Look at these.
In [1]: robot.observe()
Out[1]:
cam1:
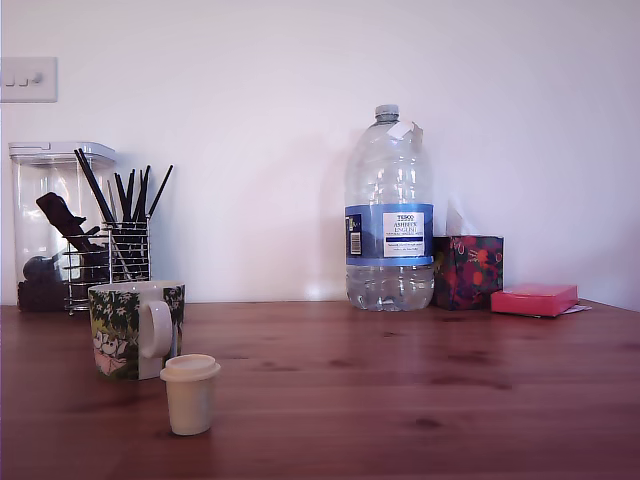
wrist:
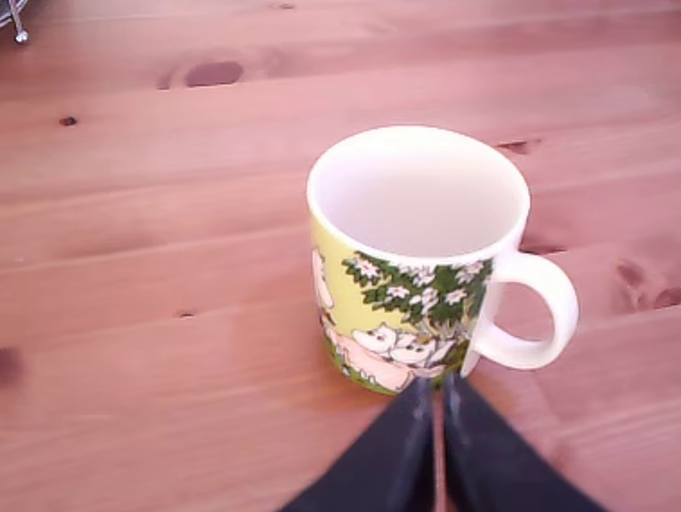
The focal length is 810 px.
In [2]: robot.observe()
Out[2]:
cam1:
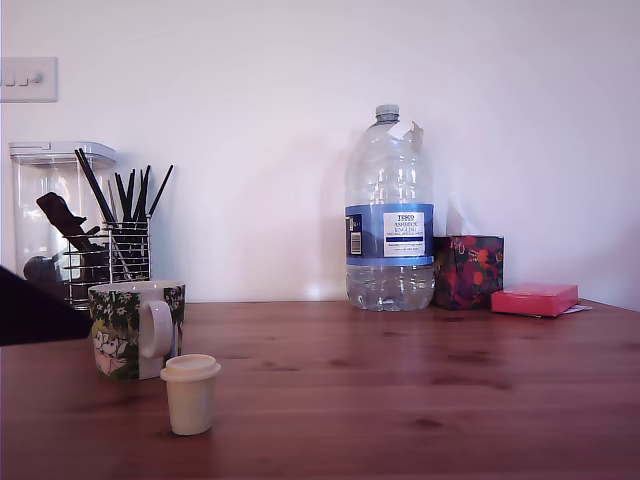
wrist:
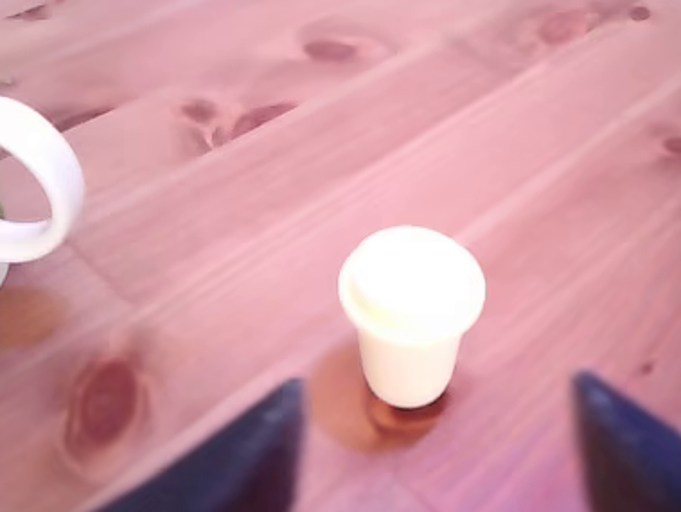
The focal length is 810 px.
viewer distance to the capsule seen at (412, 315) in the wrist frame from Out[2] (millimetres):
193
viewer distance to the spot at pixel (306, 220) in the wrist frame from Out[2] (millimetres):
277
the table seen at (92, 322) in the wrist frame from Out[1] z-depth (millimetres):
337
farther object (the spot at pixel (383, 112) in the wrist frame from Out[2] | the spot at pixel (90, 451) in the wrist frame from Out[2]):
spot at pixel (383, 112) in the wrist frame from Out[2]
